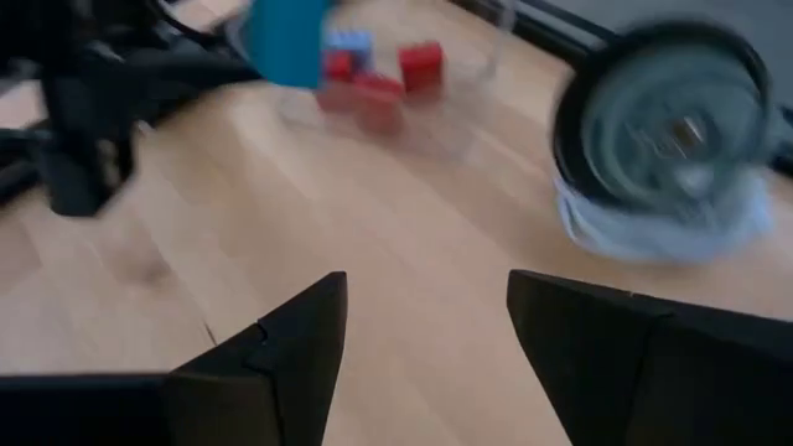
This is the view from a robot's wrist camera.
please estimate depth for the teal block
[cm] 13.5 cm.
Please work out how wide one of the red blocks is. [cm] 4.5 cm.
